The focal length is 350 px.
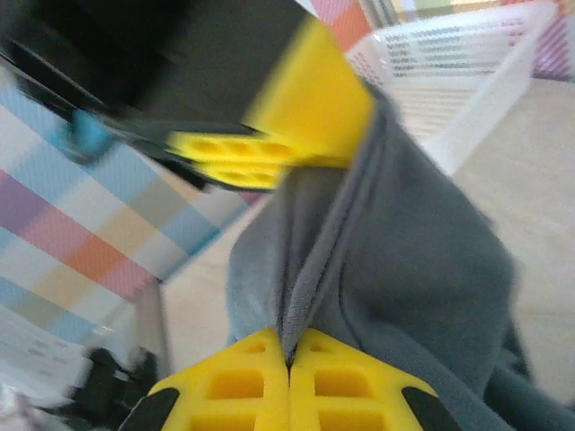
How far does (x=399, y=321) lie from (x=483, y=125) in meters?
0.451

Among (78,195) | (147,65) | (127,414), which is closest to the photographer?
(147,65)

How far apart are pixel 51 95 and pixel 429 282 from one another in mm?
131

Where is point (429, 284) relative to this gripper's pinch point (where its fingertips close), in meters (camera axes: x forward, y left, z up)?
(0.014, -0.043, 0.014)

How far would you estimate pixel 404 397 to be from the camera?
0.060 m

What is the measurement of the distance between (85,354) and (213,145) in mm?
465

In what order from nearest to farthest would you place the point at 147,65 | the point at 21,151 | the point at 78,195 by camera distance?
the point at 147,65 < the point at 21,151 < the point at 78,195

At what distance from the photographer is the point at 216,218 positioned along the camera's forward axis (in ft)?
2.547

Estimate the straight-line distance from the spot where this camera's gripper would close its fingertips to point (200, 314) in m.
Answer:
0.541

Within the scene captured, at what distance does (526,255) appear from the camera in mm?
357

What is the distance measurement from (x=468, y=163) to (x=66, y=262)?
2.407 ft

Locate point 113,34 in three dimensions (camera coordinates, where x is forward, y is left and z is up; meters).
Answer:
(0.099, 0.048, 0.052)

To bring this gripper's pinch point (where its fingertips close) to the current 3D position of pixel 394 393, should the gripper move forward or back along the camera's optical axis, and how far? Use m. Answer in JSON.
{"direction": "back", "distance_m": 0.031}

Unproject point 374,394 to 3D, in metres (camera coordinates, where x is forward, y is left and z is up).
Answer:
(0.063, -0.016, -0.032)

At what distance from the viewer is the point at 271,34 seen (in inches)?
3.61

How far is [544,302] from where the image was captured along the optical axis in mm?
322

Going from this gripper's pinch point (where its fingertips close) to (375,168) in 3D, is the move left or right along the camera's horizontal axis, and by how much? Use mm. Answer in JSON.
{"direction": "right", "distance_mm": 25}

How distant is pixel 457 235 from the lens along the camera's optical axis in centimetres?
11.3

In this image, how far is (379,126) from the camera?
0.099 metres

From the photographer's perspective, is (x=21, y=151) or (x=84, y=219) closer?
(x=21, y=151)

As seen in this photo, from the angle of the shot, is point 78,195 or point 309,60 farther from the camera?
point 78,195

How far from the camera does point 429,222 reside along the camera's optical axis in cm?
11.0

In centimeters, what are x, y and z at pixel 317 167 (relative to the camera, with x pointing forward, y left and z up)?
(10.2, -1.0, 1.4)

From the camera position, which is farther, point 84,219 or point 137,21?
point 84,219

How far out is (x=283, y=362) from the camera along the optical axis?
0.073 m

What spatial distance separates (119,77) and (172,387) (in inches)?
3.41

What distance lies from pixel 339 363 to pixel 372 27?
79.0 cm
